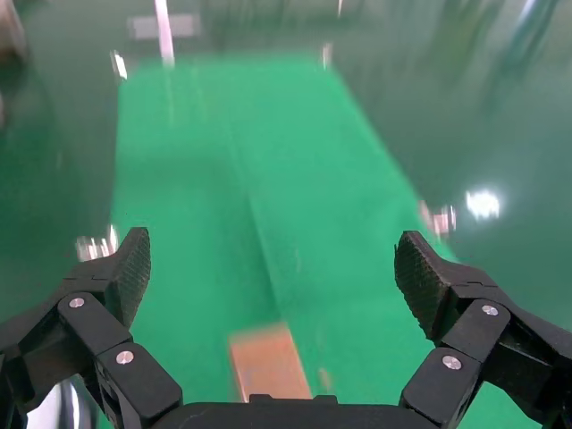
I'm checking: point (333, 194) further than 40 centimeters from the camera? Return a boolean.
true
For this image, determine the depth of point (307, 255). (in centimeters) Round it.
65 centimeters.
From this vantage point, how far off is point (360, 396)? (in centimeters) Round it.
Roughly 50 centimeters from the viewpoint.
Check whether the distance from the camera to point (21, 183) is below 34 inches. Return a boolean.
false
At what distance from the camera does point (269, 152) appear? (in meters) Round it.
Point (269, 152) sits about 0.81 meters away.
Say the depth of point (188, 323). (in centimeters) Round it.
About 56 centimeters.
